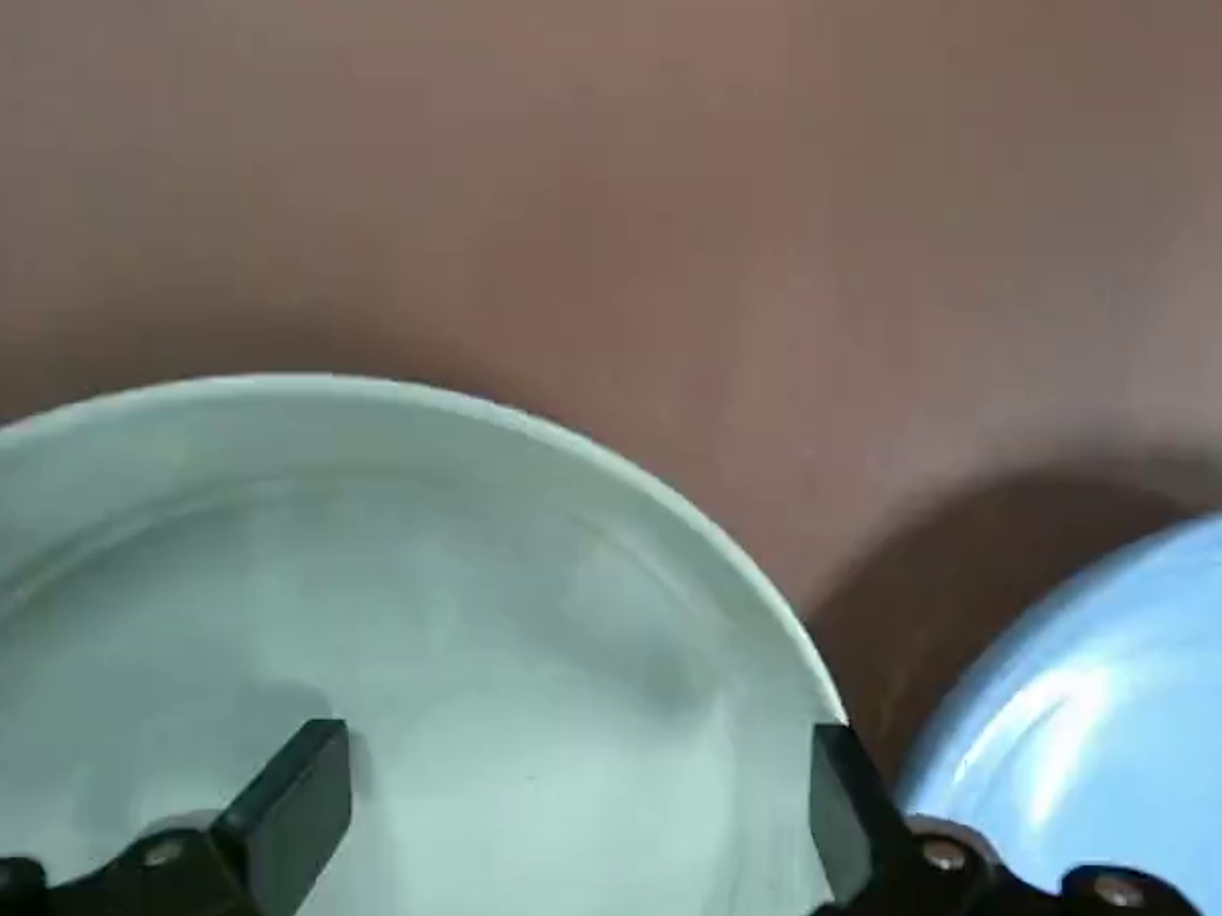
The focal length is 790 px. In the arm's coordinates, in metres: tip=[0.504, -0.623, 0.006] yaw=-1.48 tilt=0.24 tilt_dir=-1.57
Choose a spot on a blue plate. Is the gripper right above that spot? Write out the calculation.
Blue plate: at (1107, 732)
Where the gripper would land: (586, 734)
Error right in the picture: about 0.120 m
Error up in the picture: about -0.011 m
Picture right, in the arm's axes = (cos(yaw), sin(yaw)) = (cos(-1.48), sin(-1.48)) = (0.091, -0.996)
Picture up, in the arm's axes = (-sin(yaw), cos(yaw)) = (0.996, 0.091)
Move = error right * picture right + error up * picture up = 0.120 * (0.091, -0.996) + (-0.011) * (0.996, 0.091) = (0.000, -0.121) m
Goal = tip + move = (0.504, -0.623) + (0.000, -0.121) = (0.504, -0.744) m
Distance to move = sqrt(0.000^2 + (-0.121)^2) = 0.121 m
Lined up (within 0.02 m)? 0.121 >= 0.02, so no
